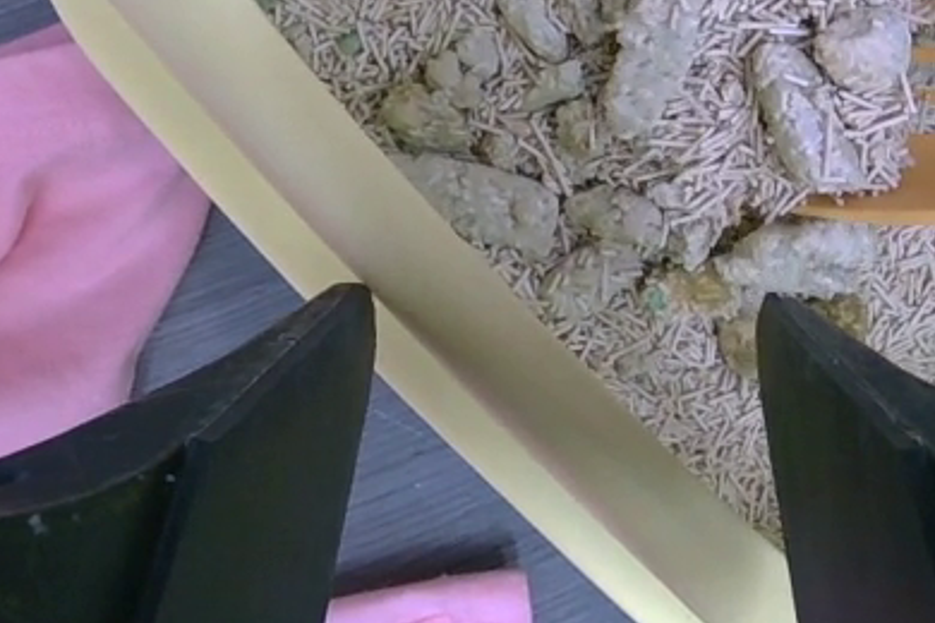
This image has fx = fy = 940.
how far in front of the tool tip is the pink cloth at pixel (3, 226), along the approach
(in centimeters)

6.7 cm forward.

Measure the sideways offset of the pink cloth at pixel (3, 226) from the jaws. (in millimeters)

That's 148 mm left.

